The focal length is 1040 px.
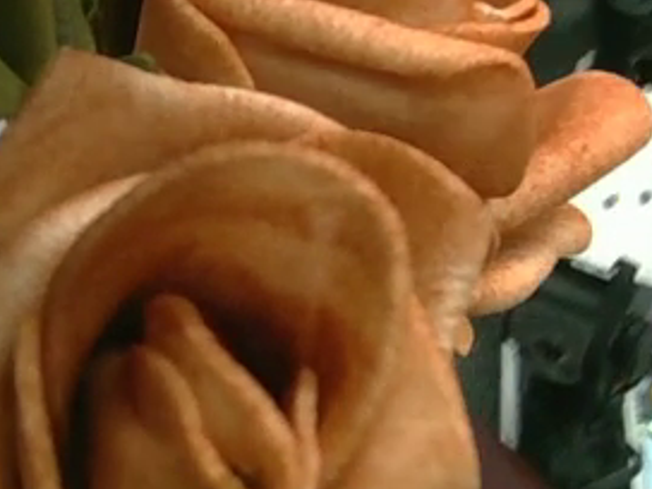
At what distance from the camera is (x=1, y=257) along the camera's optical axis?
78mm

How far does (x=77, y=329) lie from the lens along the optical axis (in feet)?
0.248

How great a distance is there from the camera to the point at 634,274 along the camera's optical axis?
639 millimetres

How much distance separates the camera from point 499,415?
730 mm

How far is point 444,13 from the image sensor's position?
0.097 meters

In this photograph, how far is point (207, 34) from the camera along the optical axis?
9.0 centimetres

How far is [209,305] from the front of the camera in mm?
79

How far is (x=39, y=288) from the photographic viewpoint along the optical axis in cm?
7.6

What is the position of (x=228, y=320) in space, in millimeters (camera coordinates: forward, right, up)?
(80, -8, -6)

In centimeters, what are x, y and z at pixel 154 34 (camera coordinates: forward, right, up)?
(9.2, -1.6, 1.9)

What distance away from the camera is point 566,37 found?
0.393 meters

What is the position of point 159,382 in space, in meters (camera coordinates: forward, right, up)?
(0.073, -0.012, -0.010)
